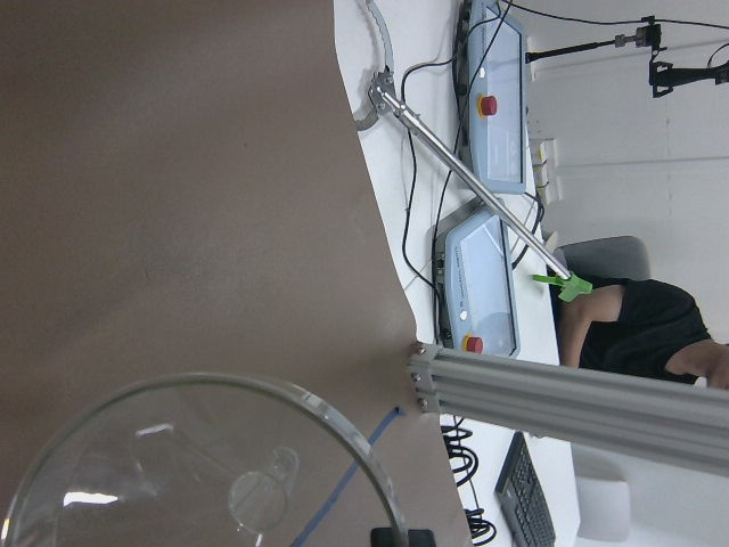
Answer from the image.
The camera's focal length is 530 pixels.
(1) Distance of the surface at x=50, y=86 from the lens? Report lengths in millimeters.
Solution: 236
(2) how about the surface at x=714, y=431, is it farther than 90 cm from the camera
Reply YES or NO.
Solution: NO
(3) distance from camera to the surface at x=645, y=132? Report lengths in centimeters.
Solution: 228.3
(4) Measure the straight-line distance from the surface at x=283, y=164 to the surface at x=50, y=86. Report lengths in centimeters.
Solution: 14.9
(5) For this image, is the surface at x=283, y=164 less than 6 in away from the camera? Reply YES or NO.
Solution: NO
